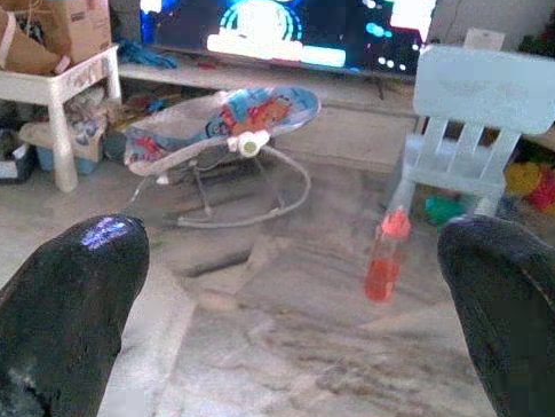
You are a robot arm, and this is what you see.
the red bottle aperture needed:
0.08 meters
